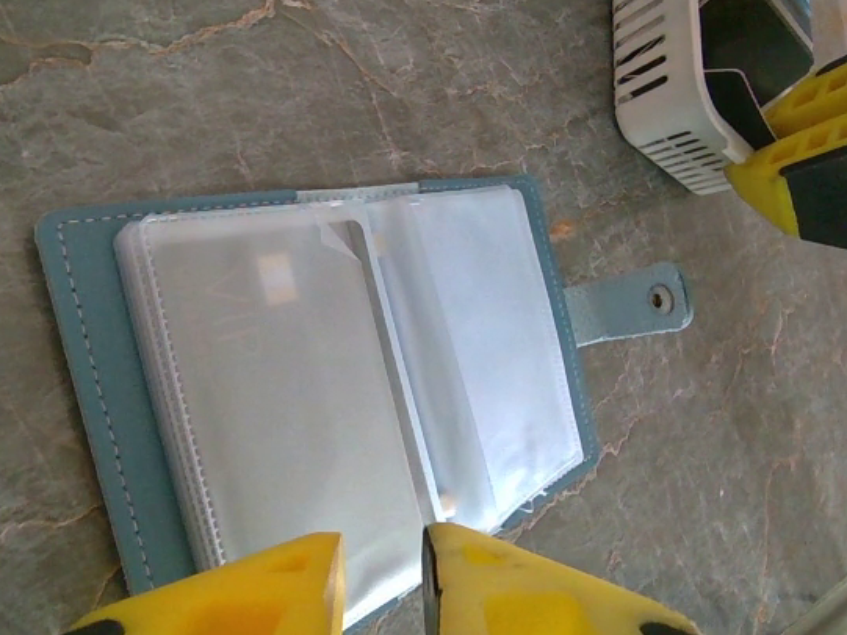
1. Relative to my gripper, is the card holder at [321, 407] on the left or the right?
Left.
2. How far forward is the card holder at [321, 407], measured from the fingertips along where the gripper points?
4.6 centimeters.
